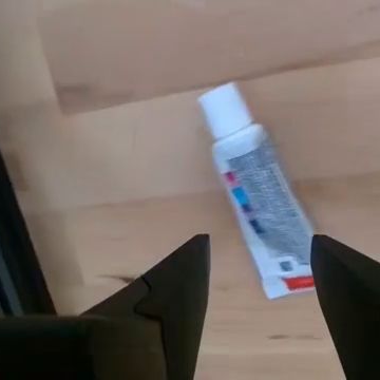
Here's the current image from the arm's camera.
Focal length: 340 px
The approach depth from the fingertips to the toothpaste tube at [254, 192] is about 4.1 cm.
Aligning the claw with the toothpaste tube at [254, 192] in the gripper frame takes 0.0 cm to the left and 0.6 cm up.
